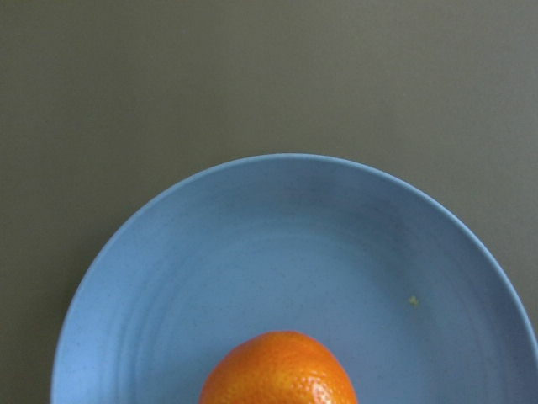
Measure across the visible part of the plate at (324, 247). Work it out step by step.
True size ≈ 20.0 cm
Edge pixels: (83, 279), (507, 279)
Size in pixels = 507 − 83 = 424 px
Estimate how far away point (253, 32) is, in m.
0.234
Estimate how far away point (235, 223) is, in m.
0.210
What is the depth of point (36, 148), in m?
0.237
